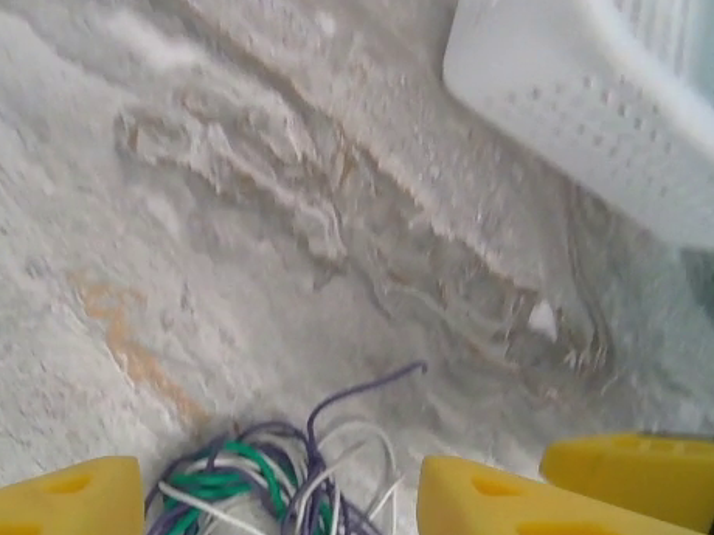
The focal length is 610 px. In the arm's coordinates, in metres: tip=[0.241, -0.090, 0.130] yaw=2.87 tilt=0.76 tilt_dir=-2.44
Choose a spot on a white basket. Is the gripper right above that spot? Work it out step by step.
White basket: pixel (603, 44)
Where the gripper would land: (104, 421)
Offset right in the image ≈ 0.122 m
Offset up in the image ≈ 0.114 m
Image right, in the arm's axes = (cos(yaw), sin(yaw)) = (cos(2.87), sin(2.87)) = (-0.963, 0.268)
Image up, in the arm's axes = (-sin(yaw), cos(yaw)) = (-0.268, -0.963)
Move = offset right × image right + offset up × image up = 0.122 × (-0.963, 0.268) + 0.114 × (-0.268, -0.963) = (-0.148, -0.077) m
New position = tip + move = (0.241, -0.090) + (-0.148, -0.077) = (0.093, -0.167) m
Distance to move = √((-0.148)² + (-0.077)²) = 0.167 m
Lined up (within 0.02 m)? 0.167 ≥ 0.02, so no
